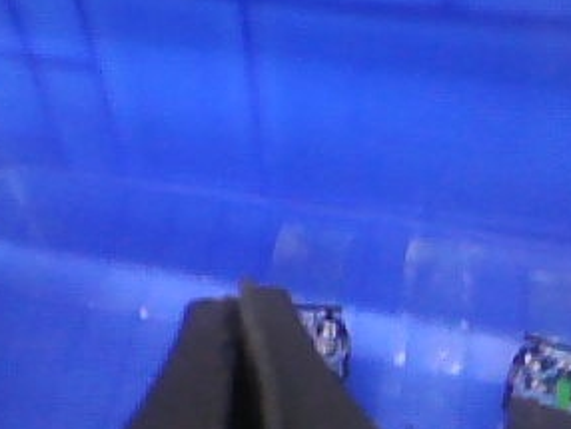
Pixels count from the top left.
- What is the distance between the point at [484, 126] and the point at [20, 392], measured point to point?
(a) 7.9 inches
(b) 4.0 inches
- a
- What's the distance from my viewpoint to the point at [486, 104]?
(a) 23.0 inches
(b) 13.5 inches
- b
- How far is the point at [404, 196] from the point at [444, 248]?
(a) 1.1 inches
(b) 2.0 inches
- a
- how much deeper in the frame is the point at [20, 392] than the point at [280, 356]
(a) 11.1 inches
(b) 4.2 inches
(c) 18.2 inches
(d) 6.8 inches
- a
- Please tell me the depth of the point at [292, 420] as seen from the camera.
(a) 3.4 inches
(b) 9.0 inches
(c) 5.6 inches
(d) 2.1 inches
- a
